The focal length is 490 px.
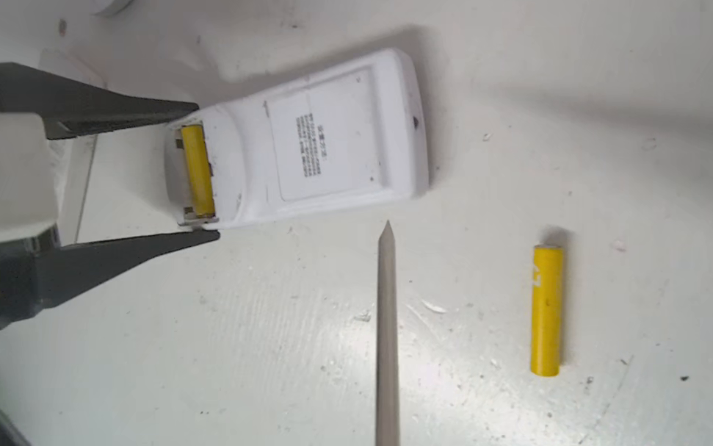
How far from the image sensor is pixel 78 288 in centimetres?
21.8

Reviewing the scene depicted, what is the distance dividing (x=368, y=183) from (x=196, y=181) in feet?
0.341

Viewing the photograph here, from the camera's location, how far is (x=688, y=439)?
0.154 metres

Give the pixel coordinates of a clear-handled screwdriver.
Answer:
(387,332)

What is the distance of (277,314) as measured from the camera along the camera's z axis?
0.810 ft

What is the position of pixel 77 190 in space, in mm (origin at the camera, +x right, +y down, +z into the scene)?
(-189, -20, 338)

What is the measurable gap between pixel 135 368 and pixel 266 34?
218 mm

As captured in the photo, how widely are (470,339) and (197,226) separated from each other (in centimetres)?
14.8

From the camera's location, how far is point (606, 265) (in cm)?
16.2

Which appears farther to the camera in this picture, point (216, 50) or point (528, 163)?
point (216, 50)

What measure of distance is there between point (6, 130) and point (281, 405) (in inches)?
6.60

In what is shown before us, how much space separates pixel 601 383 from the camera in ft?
0.547

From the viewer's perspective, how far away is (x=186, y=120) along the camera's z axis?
0.832 feet

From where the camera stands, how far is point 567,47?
162 mm

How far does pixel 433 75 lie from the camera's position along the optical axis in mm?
189

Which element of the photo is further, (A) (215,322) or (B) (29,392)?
(B) (29,392)

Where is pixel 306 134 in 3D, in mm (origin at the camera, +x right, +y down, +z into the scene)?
(-20, -35, 209)

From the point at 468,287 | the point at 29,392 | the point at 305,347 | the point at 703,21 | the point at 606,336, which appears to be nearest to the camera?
the point at 703,21
